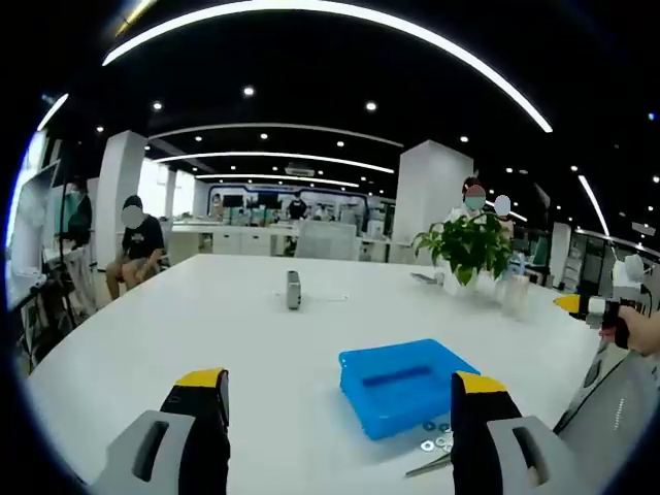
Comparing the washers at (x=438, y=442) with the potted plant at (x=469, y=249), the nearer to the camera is the washers.
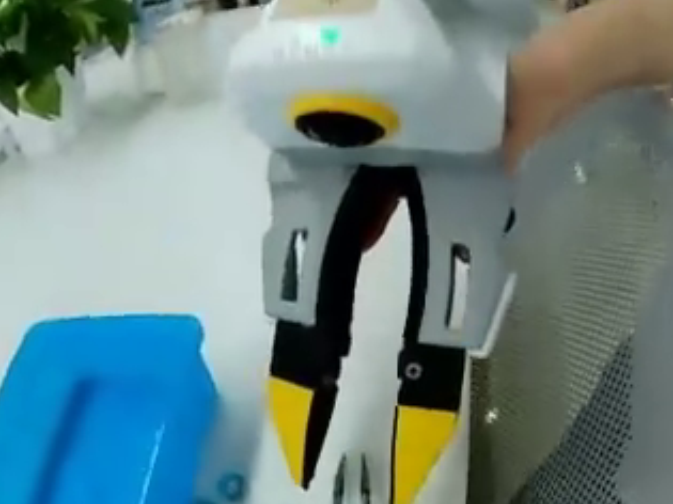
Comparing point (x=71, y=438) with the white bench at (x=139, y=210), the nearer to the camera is point (x=71, y=438).
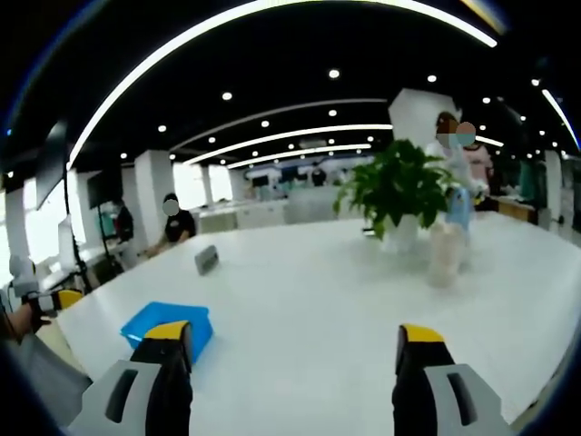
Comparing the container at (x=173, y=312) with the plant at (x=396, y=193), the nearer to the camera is the container.
